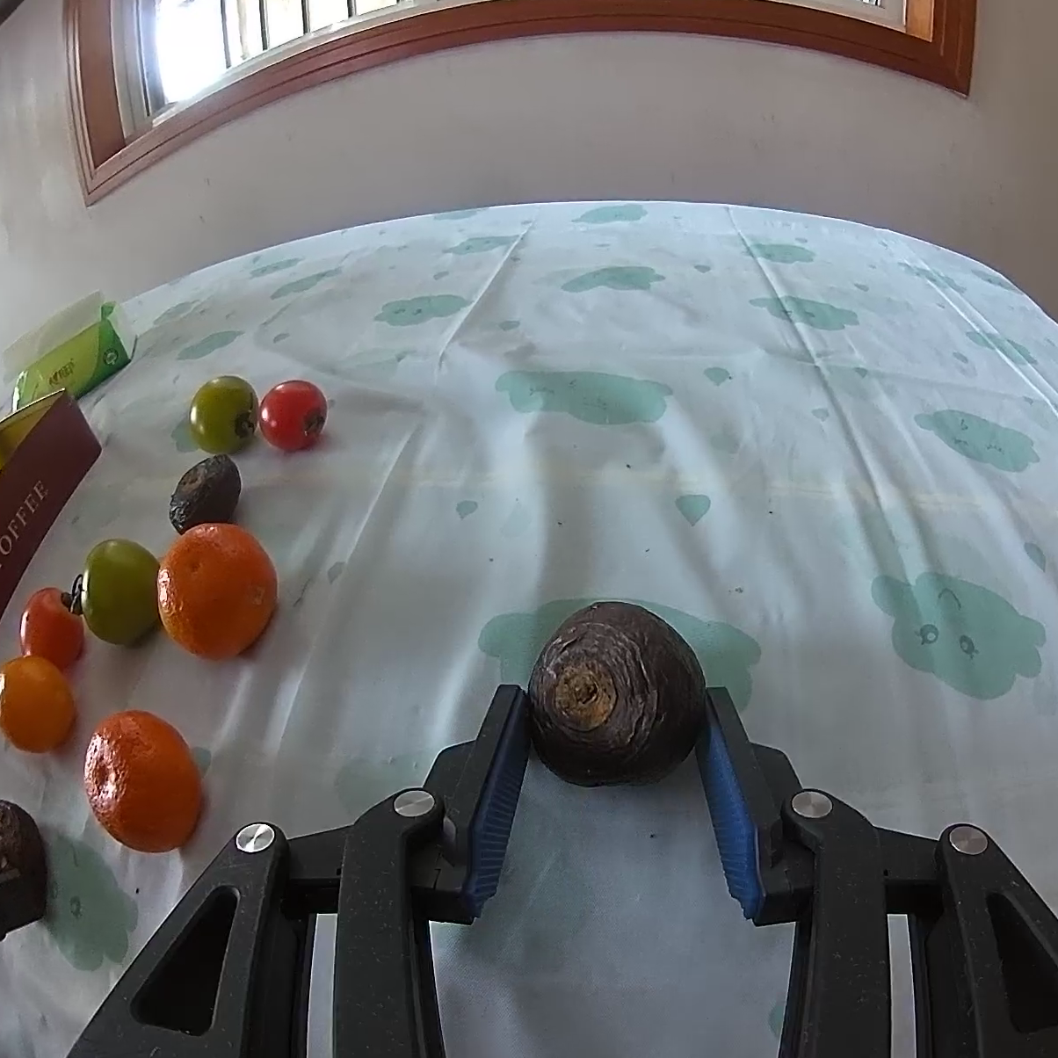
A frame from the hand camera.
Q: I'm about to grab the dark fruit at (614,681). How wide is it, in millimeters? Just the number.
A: 37
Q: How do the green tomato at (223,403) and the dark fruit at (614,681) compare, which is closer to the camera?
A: dark fruit
